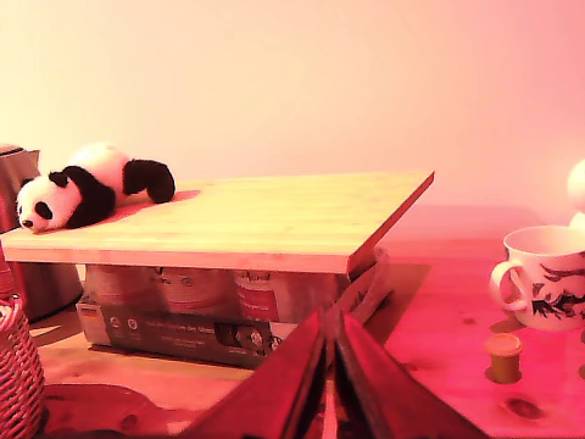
**How far does the spot at (467, 299) sit from the spot at (116, 246)?
[A] 38cm
[B] 82cm**
[A]

**What's the camera's distance to the spot at (116, 246)?
[A] 55cm
[B] 28cm**
[A]

**What's the camera's distance to the spot at (411, 226)?
[A] 84cm
[B] 137cm**
[A]

**What depth would a depth sensor at the camera report for the spot at (503, 107)?
[A] 107cm
[B] 76cm**
[B]

**Camera distance of the spot at (473, 223)?
[A] 135cm
[B] 81cm
[C] 30cm
[D] 49cm**
[B]

**From the camera, how far is the spot at (319, 232)?
[A] 49cm
[B] 87cm**
[A]

**From the camera, how far is the spot at (317, 198)?
[A] 14cm
[B] 23cm
[C] 38cm
[D] 61cm**
[D]

